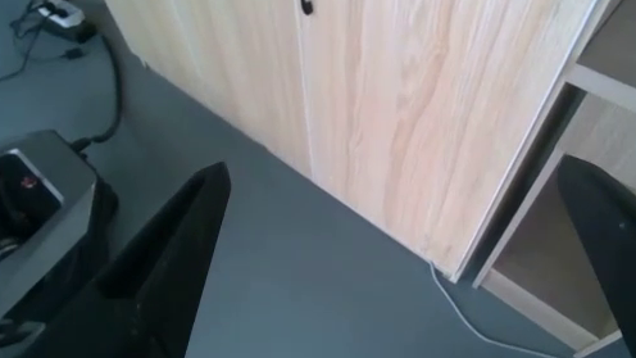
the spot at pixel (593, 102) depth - 0.513 meters
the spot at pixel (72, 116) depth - 1.347 meters
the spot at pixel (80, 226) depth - 0.928 meters
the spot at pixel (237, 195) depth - 1.172 meters
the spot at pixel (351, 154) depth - 0.920 meters
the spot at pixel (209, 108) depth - 1.266 meters
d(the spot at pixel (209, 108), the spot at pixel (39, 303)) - 0.632 meters
